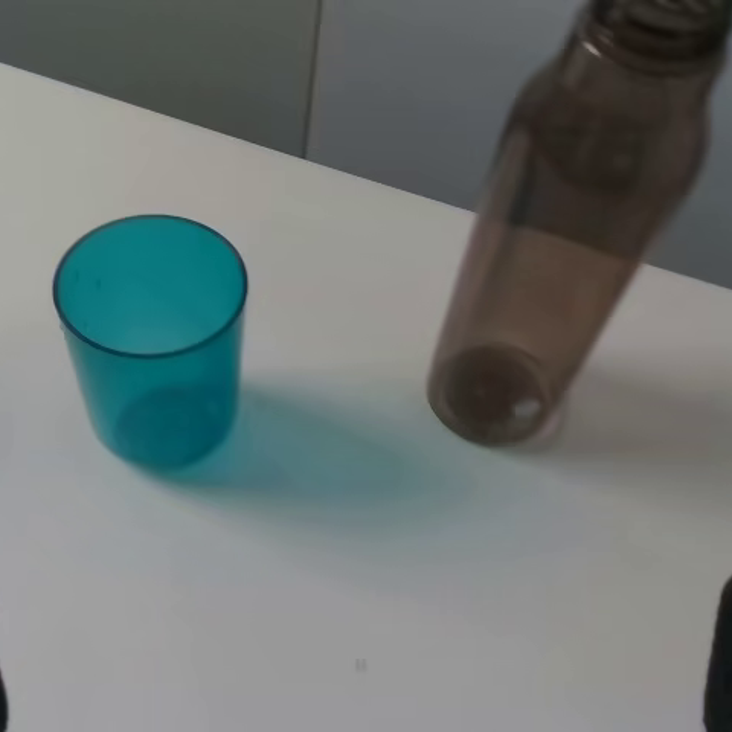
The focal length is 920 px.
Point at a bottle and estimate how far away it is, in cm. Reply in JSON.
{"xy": [565, 246], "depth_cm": 32.2}
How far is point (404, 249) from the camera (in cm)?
50.3
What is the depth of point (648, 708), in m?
0.372
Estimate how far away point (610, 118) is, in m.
0.289
